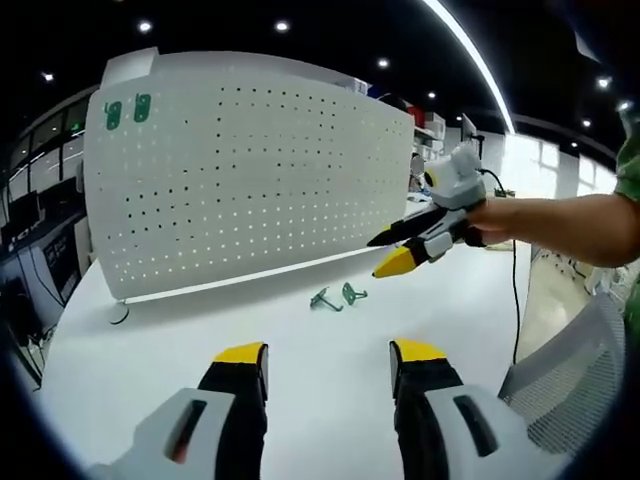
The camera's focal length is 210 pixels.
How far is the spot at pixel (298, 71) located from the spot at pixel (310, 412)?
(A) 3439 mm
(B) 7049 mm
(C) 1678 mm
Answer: A
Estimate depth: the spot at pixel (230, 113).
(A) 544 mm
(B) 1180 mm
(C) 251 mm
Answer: C
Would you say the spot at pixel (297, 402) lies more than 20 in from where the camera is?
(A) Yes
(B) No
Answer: B
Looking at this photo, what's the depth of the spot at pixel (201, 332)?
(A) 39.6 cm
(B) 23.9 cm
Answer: B
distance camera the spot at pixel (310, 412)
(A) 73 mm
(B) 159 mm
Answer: B
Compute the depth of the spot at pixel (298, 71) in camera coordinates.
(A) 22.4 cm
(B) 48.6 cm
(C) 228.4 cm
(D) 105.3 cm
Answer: C
